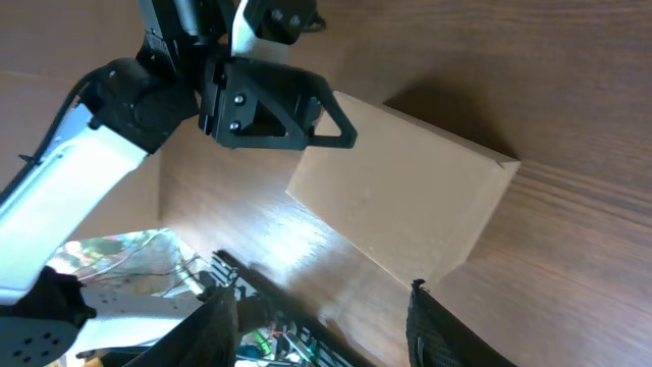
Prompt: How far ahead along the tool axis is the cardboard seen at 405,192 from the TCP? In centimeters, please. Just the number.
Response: 21.4

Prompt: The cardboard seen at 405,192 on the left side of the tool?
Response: nope

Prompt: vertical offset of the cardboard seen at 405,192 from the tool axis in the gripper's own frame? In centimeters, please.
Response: down: 6.9

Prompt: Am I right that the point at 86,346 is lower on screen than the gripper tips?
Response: yep

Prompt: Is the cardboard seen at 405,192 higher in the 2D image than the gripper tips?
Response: yep

